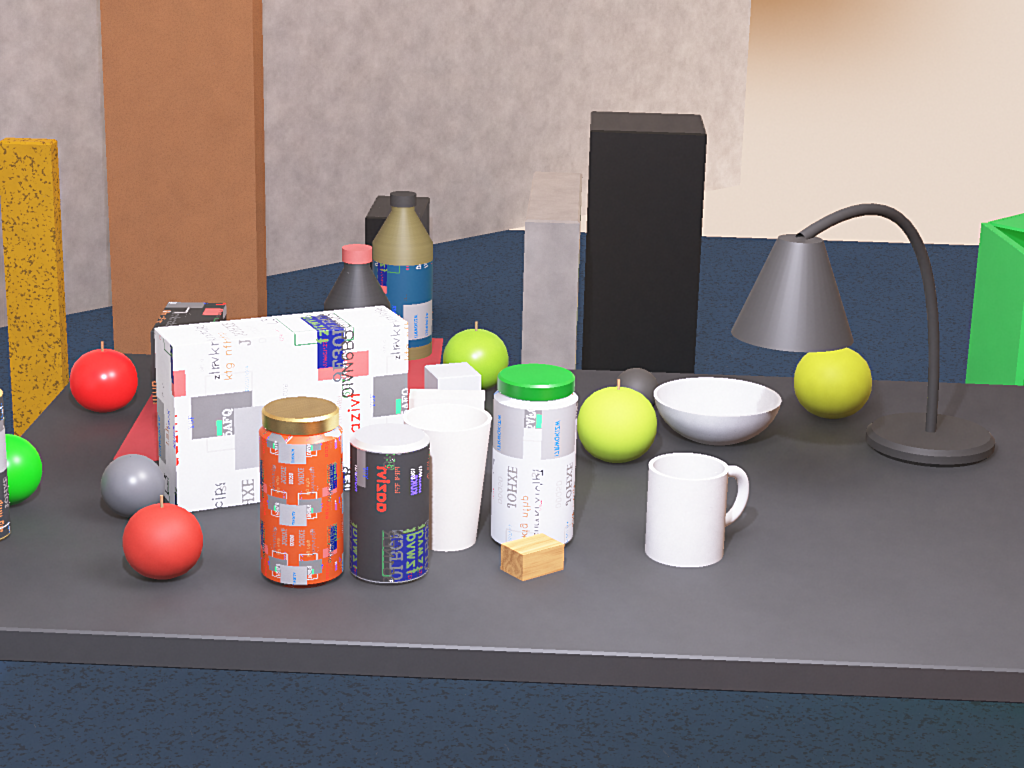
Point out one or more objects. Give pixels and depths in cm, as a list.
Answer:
- ball (132, 484): 167.2 cm
- mug (690, 508): 160.9 cm

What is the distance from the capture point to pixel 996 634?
150.9 cm

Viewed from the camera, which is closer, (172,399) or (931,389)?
(172,399)

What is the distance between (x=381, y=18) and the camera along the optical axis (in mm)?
5956

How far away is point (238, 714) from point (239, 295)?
1459mm

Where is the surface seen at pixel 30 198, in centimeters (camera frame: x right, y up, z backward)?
(-86.0, 33.2, -340.6)

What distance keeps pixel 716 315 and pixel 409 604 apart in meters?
4.09

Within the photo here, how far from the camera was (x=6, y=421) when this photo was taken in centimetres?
450.0

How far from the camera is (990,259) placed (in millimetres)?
3255

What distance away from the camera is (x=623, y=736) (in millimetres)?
3077

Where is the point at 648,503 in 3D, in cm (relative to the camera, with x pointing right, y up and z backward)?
(11.7, -10.3, -163.8)

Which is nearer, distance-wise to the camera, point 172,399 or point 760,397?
point 172,399

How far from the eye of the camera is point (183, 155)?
4270mm

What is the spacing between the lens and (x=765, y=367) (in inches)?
199.50

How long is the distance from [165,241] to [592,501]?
2.74 meters

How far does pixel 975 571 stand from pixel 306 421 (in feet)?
1.92

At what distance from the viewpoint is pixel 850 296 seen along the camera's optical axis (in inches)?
228.50

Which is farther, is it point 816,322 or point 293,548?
point 816,322
